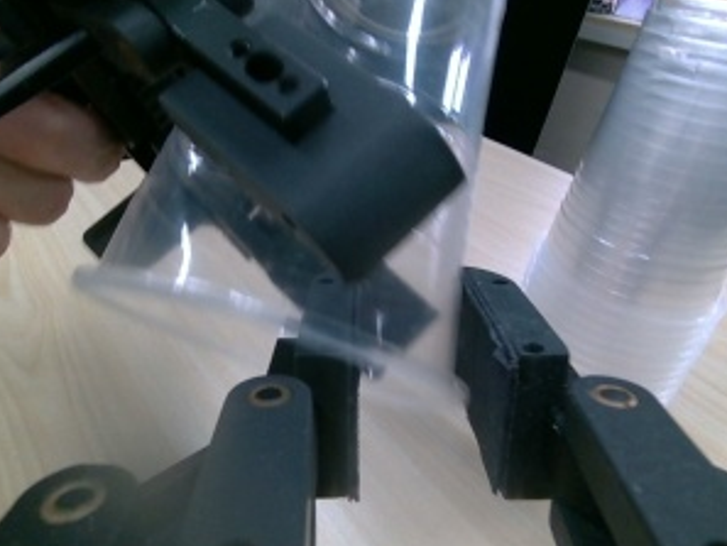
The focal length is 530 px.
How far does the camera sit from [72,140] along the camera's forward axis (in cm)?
13.4

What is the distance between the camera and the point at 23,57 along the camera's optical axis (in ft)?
0.313

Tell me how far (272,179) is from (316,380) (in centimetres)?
3.1

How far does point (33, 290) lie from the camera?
29.9cm

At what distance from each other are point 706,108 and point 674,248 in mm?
44

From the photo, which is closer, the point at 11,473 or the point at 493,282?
the point at 493,282

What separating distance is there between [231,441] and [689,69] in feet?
0.551

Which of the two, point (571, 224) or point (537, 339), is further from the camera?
point (571, 224)

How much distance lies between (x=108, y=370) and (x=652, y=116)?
0.249 m

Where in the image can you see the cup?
(211,309)

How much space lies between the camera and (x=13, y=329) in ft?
0.886

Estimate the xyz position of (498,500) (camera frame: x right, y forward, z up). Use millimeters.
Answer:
(55, 217, -94)

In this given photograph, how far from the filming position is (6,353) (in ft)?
0.836

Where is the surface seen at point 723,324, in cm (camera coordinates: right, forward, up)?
(24.2, 35.6, -3.5)

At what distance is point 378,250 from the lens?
7.1cm

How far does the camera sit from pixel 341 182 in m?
0.068

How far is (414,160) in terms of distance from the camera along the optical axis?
2.78 inches

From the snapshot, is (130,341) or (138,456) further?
(130,341)
